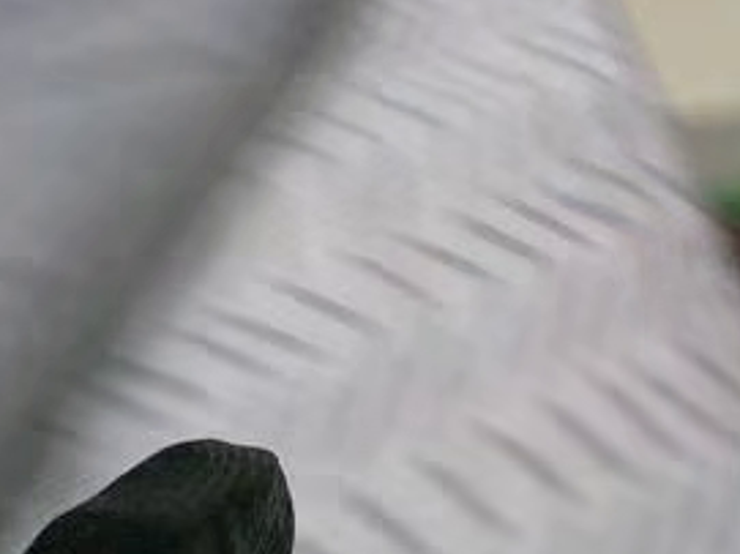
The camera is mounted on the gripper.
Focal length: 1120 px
1. So is the spot at (x=432, y=342) further from the camera than 40 cm, would you say? Reply YES or NO.
NO.
2. Kindly provide the distance between the spot at (x=137, y=96) and the spot at (x=331, y=506). No need to be exact.
14 cm.
3. What's the distance between the spot at (x=99, y=377) and the spot at (x=432, y=342)? No need to be exact.
9 cm.
4. Which of the spot at (x=331, y=506) and the spot at (x=282, y=519) is at the front, depth-wise?
The spot at (x=282, y=519).
5. Checking: how far is the spot at (x=137, y=96) from my camera right now? No need to be exact.
35 cm.
6. please estimate depth for the spot at (x=88, y=257)
No need to be exact.
33 cm.
7. For this image, determine the depth of the spot at (x=99, y=377). No need to be exact.
32 cm.
